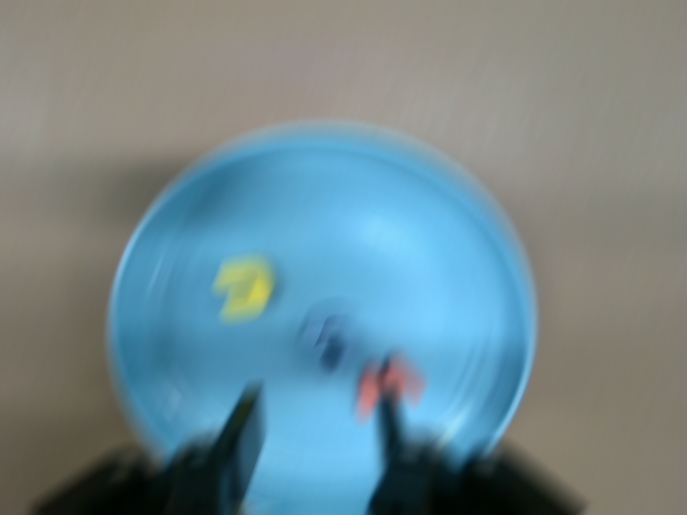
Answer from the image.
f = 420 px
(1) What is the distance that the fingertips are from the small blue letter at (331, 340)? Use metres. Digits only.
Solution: 0.049
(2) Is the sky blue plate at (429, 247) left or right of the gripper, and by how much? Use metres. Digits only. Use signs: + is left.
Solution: -0.052
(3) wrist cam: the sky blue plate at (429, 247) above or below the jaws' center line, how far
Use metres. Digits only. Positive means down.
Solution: -0.061
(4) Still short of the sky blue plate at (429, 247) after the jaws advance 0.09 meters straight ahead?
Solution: no
